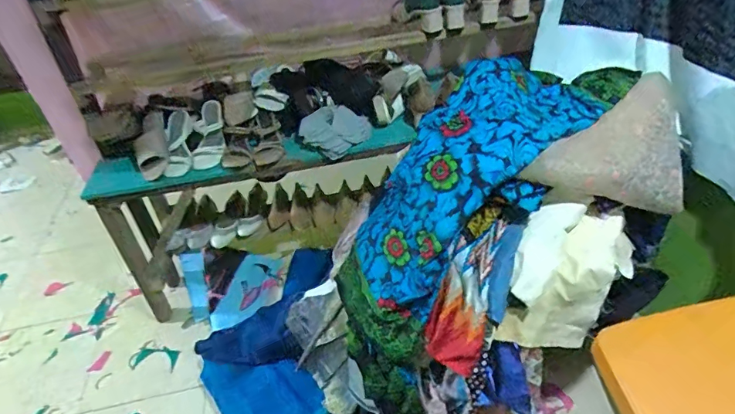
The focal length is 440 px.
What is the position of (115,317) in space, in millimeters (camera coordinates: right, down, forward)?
(-920, 404, 1607)

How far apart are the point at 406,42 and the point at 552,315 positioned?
869mm

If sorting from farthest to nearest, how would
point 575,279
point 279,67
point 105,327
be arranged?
point 105,327
point 279,67
point 575,279

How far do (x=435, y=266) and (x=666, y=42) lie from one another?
2.821 ft

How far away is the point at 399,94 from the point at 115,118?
816mm

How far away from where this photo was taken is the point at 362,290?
1.032 metres

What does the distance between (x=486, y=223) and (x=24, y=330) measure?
1681 millimetres

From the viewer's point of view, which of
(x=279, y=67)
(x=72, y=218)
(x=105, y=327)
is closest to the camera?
(x=279, y=67)

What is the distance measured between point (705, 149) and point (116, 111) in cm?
153.3

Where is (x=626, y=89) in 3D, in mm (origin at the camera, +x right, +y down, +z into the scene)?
(553, -252, 941)

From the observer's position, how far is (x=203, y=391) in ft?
4.746

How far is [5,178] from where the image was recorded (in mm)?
2109

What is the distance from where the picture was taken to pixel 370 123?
1347mm

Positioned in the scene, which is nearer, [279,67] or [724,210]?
[724,210]

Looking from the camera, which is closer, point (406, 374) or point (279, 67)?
point (406, 374)

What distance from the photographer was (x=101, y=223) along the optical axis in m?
1.790

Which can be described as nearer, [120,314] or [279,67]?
[279,67]

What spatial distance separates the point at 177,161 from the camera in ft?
4.039

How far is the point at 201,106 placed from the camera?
1323mm

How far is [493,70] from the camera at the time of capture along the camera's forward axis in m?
0.976

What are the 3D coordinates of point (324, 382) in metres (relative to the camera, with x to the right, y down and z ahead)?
(-0.126, 0.516, 1.295)

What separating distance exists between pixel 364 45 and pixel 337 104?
0.196 m

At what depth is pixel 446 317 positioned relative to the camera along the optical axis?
0.946m
